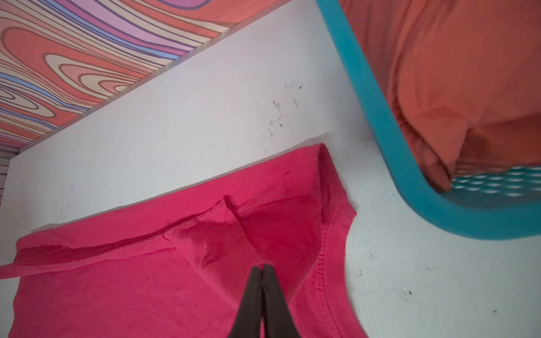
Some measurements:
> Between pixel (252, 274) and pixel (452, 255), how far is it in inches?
About 7.7 inches apart.
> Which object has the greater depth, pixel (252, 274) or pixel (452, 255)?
The more distant is pixel (452, 255).
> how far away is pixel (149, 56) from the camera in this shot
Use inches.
15.0 inches or so.
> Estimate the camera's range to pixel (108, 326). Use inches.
Looks like 11.6 inches.
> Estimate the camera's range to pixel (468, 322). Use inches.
Somewhere near 6.1 inches.
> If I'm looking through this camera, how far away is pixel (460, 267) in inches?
6.5 inches from the camera.
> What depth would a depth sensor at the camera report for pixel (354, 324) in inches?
It's about 7.1 inches away.
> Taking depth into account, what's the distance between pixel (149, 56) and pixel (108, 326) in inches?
Just about 17.7 inches.
